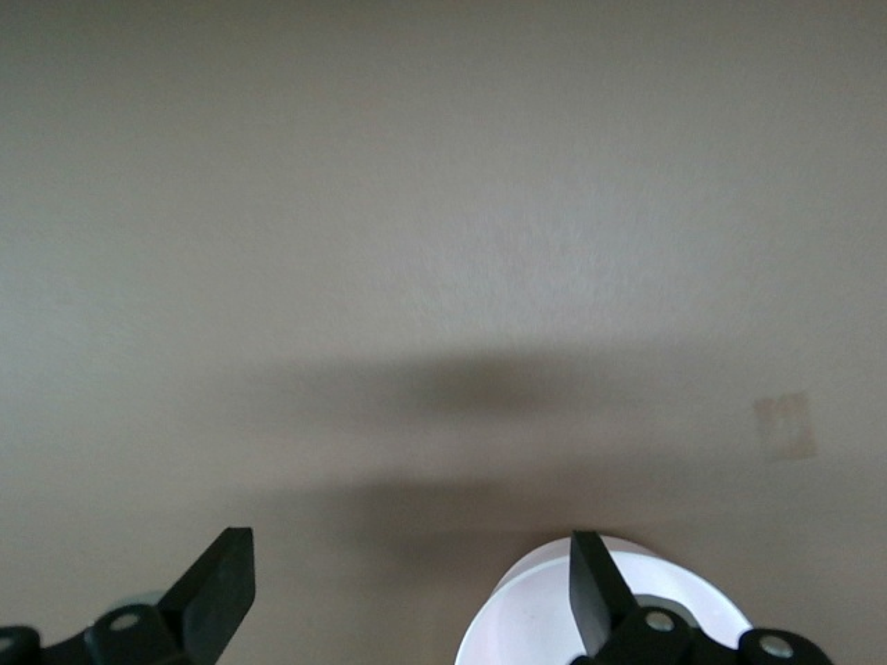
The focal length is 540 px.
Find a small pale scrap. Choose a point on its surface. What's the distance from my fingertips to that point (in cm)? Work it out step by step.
Where the fingertips would meet: at (414, 541), depth ≈ 16.4 cm
Small pale scrap: at (783, 416), depth ≈ 23.7 cm
Ahead = object depth - fingertip depth = 23.7 - 16.4 = 7.3 cm
Right of the fingertips ≈ 16.0 cm
Down from the fingertips ≈ -2.8 cm
Distance = √(ahead² + right² + down²) = √(7.3² + 16.0² + (-2.8)²) = 17.8 cm
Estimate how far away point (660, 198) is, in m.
0.240
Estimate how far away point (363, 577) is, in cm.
26.0
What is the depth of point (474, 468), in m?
0.253
